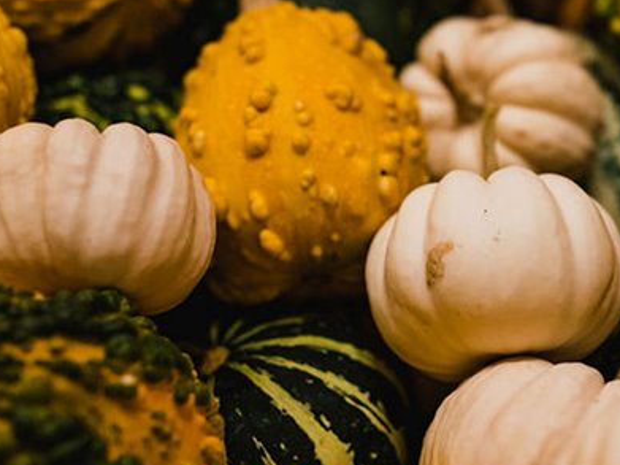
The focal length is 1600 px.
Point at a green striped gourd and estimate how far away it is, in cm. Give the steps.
Location: (310, 397)
Edge pixels: (203, 357), (409, 437)
Apparent size = √((409 - 203)² + (437 - 357)²) = 221 px
Physical size ≈ 6.6 cm
Distance = focal length × physical size / apparent size = 1600 × 6.6 / 221 = 47.8 cm
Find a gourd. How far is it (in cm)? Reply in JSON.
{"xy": [295, 142], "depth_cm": 47.7}
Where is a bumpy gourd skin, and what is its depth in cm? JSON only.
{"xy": [35, 427], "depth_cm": 39.0}
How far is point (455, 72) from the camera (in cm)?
57.2
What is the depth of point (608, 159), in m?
0.579
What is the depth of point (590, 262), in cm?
45.6
